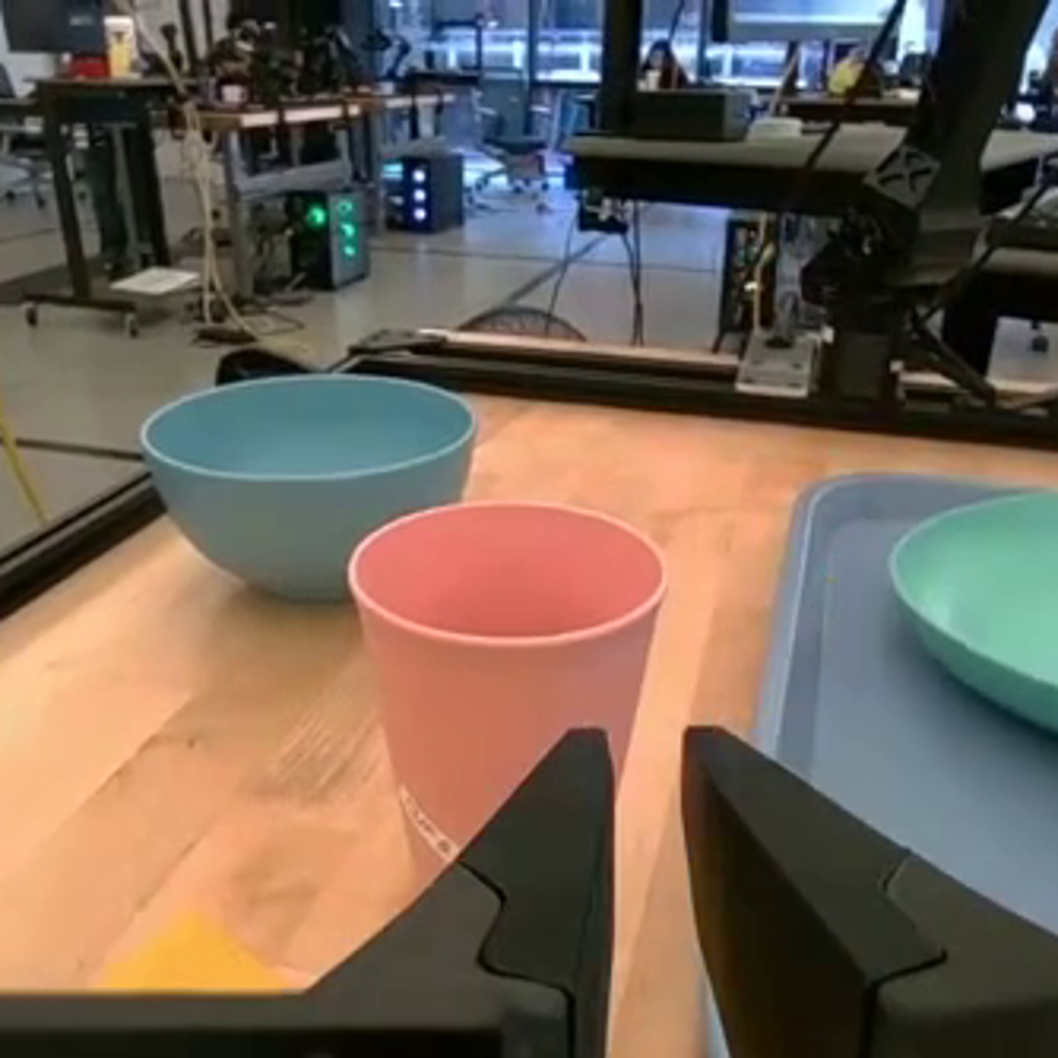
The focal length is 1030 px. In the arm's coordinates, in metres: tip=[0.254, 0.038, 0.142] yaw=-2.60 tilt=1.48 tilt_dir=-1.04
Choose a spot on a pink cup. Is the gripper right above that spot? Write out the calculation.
Pink cup: pixel (508, 673)
Going straight down, the gripper lands: below the image
Error right in the image: about -0.017 m
Error up in the image: about 0.114 m
Image right, in the arm's axes = (cos(yaw), sin(yaw)) = (cos(-2.60), sin(-2.60)) = (-0.857, -0.516)
Image up, in the arm's axes = (-sin(yaw), cos(yaw)) = (0.516, -0.857)
Move = error right * image right + error up * image up = -0.017 * (-0.857, -0.516) + 0.114 * (0.516, -0.857) = (0.073, -0.089) m
Goal = tip + move = (0.254, 0.038) + (0.073, -0.089) = (0.327, -0.051) m
Distance to move = sqrt(0.073^2 + (-0.089)^2) = 0.115 m
Lined up (within 0.02 m)? 0.115 >= 0.02, so no
